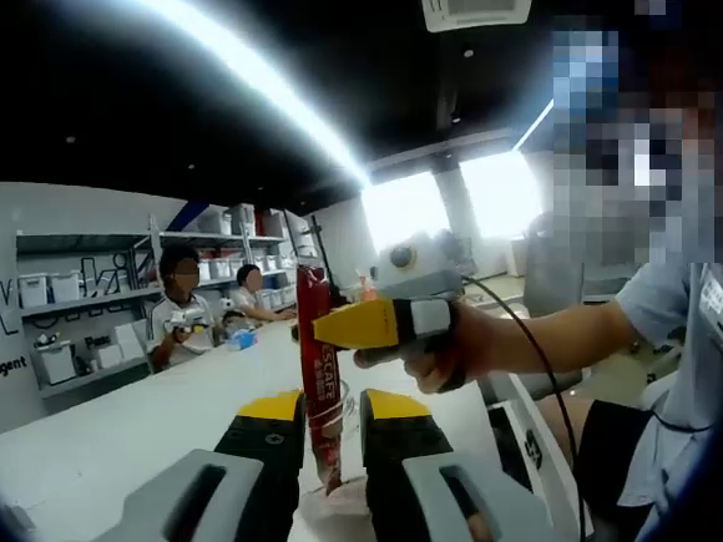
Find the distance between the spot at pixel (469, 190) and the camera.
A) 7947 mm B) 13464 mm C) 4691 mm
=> C
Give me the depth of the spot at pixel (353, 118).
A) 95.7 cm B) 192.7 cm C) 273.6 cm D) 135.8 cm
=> C
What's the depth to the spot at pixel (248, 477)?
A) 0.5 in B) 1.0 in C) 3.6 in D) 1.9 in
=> D
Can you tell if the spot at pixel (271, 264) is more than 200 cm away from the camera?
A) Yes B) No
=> A
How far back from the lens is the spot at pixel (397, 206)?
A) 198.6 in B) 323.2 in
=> A
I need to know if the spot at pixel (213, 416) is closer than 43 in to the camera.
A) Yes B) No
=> A
